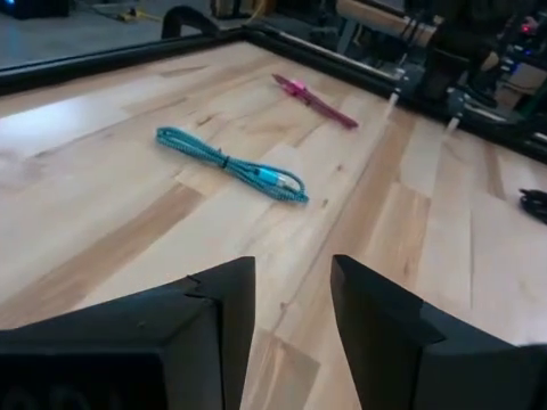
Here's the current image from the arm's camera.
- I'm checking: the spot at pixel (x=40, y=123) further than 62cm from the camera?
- nope
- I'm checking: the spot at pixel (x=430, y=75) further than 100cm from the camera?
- nope
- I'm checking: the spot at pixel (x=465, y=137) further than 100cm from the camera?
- nope
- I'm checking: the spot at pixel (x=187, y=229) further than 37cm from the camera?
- nope
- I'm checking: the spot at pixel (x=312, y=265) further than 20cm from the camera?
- yep
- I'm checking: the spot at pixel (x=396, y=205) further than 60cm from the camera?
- nope
